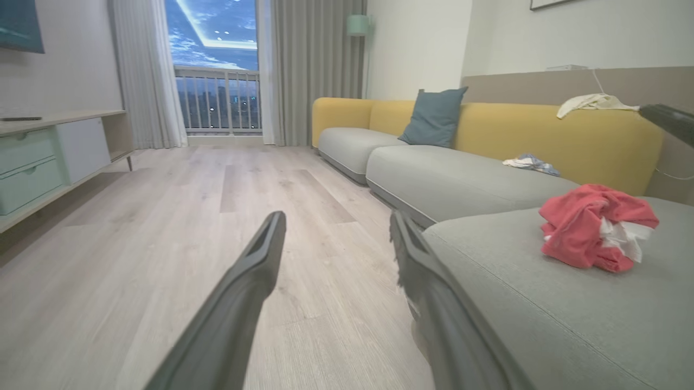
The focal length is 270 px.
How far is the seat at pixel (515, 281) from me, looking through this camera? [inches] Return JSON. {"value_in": 18.1}
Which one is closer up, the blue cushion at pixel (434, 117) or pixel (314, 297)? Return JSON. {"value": "pixel (314, 297)"}
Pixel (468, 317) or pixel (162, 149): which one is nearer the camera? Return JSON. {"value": "pixel (468, 317)"}
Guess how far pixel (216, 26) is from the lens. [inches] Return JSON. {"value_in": 128.2}
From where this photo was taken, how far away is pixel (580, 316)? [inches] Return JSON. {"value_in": 14.8}
